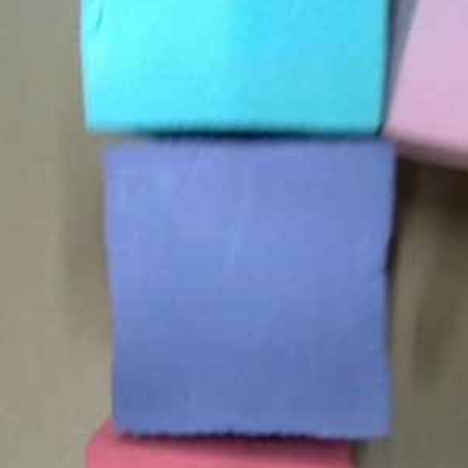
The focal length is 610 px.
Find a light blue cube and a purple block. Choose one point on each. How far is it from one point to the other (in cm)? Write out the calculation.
Light blue cube: at (224, 22), depth: about 11.4 cm
Purple block: at (249, 243), depth: about 12.3 cm
Offset in the image plane: about 4.1 cm
Depth offset = 12.3 - 11.4 = 0.9 cm
Straight-line distance = sqrt(offset in the image plane^2 + depth offset^2) = sqrt(4.1^2 + 0.9^2) = 4.2 cm
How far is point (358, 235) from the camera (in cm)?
12.1
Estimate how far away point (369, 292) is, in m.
0.123
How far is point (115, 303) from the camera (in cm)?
12.7
